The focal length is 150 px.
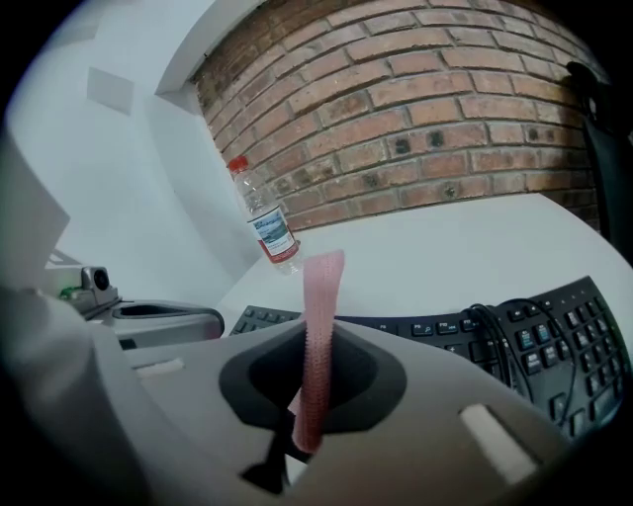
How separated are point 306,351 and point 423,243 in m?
0.238

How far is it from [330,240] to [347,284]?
0.504 ft

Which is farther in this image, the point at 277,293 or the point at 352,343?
the point at 277,293

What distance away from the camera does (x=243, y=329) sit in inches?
6.69

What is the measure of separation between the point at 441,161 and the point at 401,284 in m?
0.294

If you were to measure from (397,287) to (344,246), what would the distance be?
147mm

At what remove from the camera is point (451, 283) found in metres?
0.140

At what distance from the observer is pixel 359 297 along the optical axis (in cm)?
18.4

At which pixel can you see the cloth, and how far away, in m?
(318, 337), 0.080 m

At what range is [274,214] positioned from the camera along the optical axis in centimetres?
24.0

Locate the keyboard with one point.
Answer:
(554, 341)

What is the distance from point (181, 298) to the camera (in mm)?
321

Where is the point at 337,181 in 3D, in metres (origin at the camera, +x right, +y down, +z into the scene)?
(0.052, -0.169, 0.356)

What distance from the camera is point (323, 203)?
0.403 metres

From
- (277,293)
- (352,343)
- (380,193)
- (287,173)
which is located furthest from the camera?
(287,173)

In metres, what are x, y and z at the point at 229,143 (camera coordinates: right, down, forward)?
(-0.282, -0.340, 0.385)

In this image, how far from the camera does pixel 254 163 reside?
0.402m

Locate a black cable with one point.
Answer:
(492, 331)

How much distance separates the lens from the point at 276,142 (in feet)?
1.134

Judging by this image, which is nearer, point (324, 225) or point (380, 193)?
point (380, 193)
